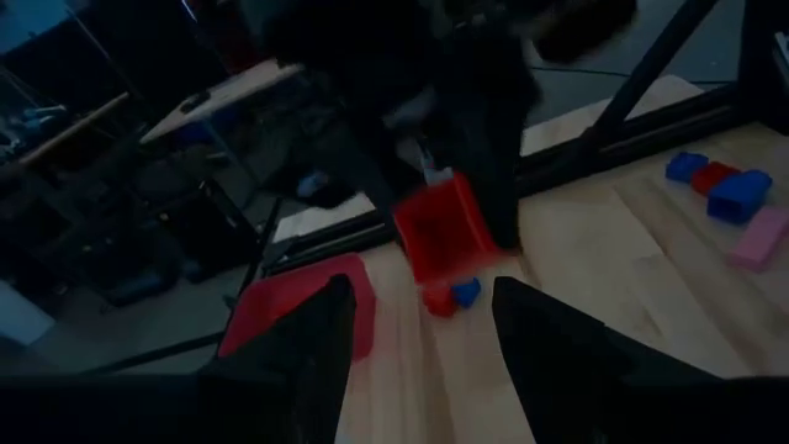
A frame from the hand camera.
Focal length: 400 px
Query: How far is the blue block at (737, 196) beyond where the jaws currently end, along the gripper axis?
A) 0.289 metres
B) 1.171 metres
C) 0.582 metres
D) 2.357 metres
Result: A
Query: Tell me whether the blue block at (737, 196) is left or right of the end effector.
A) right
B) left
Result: A
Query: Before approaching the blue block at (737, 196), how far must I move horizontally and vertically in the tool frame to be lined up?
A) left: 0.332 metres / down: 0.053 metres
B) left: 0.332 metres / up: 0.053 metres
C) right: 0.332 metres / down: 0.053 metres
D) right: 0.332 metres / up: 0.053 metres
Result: C
